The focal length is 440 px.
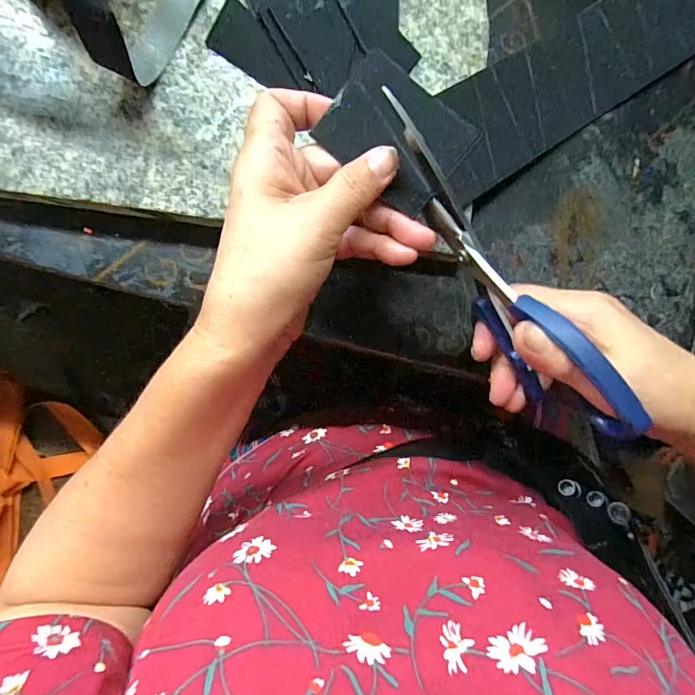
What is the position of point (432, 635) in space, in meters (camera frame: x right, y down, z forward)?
(0.037, 0.125, 0.192)

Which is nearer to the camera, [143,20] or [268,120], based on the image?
[268,120]

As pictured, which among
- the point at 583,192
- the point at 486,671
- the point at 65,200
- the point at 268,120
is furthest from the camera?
the point at 583,192

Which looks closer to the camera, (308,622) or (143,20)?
(308,622)

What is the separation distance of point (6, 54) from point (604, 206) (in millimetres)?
385

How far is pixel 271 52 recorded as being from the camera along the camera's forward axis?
0.261 m

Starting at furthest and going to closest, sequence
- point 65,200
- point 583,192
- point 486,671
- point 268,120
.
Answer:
point 583,192 → point 65,200 → point 268,120 → point 486,671

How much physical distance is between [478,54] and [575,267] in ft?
0.507

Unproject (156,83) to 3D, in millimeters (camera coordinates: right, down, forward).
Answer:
(-111, -153, 256)

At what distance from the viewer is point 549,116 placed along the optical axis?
303 millimetres

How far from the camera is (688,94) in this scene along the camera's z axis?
12.72 inches

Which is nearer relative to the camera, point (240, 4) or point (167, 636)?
point (167, 636)

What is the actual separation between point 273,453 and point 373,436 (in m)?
0.088

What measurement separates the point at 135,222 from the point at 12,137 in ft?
0.242

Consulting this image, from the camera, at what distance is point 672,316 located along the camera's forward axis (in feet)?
1.039

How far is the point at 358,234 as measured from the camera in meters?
0.230

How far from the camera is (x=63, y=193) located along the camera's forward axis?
25.0 centimetres

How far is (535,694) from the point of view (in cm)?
16.9

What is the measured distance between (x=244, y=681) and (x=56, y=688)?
0.079m

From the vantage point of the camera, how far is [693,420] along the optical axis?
0.642 feet

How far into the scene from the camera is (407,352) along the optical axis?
29.8 cm

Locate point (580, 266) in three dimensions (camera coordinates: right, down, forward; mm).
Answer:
(164, -57, 310)

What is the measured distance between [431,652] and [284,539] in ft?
0.282
